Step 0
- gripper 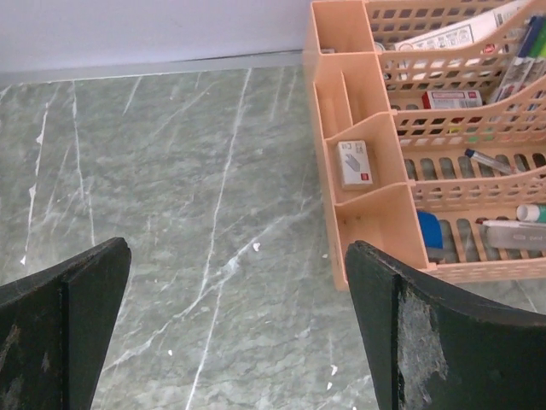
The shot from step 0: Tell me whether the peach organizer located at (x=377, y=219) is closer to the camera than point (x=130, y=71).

Yes.

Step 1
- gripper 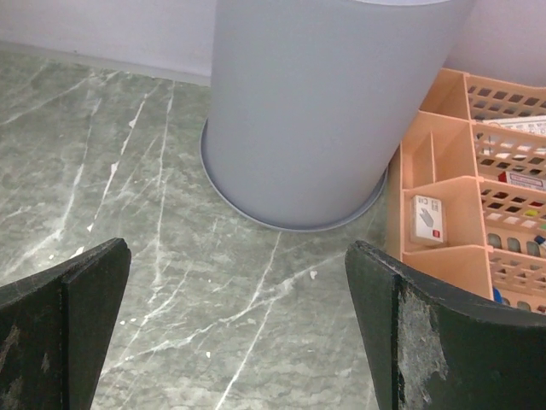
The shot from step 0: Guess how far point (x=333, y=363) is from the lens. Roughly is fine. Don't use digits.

Thirty-seven centimetres.

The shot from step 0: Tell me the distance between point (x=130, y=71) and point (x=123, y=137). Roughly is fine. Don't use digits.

Eleven centimetres.

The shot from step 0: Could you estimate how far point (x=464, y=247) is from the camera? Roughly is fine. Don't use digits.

Forty-three centimetres.

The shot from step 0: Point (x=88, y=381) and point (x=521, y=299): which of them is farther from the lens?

Point (x=521, y=299).

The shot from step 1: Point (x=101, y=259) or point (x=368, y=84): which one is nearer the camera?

Point (x=101, y=259).

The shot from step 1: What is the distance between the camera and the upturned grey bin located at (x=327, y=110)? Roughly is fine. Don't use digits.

Twenty-nine centimetres.

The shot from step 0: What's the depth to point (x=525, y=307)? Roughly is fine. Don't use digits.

Forty-one centimetres.

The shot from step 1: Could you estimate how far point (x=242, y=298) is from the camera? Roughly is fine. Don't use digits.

Forty centimetres.

